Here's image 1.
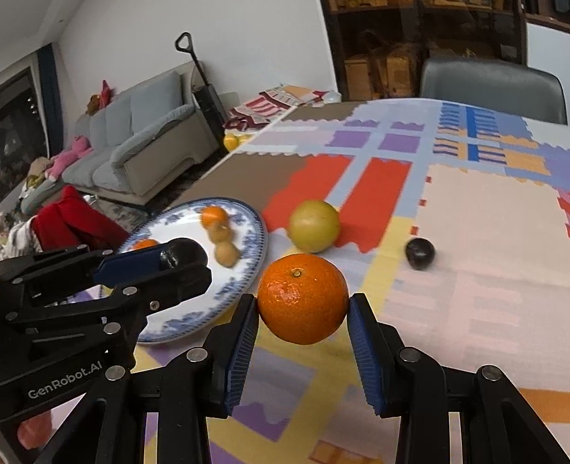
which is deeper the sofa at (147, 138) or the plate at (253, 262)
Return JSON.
{"value": "sofa"}
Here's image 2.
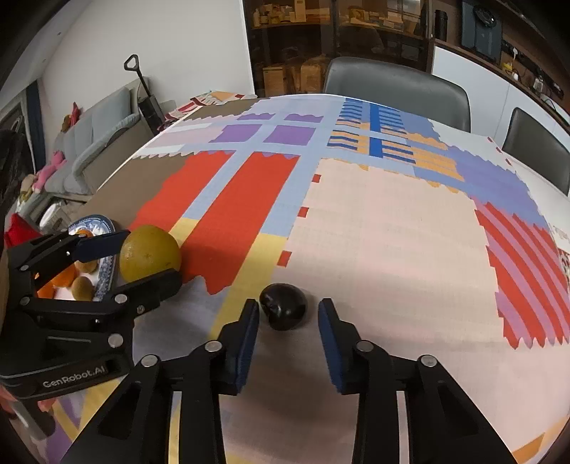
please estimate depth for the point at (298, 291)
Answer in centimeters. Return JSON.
{"value_cm": 12.2}
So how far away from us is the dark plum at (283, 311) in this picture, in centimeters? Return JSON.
{"value_cm": 11.3}
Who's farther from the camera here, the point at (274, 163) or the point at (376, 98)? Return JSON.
{"value": "point at (376, 98)"}
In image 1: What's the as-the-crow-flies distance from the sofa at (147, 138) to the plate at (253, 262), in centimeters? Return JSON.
{"value_cm": 170.7}
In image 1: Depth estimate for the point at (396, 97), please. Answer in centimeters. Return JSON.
{"value_cm": 114.9}
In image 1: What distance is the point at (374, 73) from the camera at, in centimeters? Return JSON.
{"value_cm": 112.0}
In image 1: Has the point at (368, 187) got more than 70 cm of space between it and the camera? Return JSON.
{"value": false}
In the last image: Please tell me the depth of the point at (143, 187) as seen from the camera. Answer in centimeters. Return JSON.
{"value_cm": 23.8}
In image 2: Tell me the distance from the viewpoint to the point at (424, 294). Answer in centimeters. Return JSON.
{"value_cm": 13.1}
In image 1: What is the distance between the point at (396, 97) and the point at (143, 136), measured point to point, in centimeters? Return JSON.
{"value_cm": 149.4}
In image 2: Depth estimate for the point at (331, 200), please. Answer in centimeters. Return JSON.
{"value_cm": 19.1}
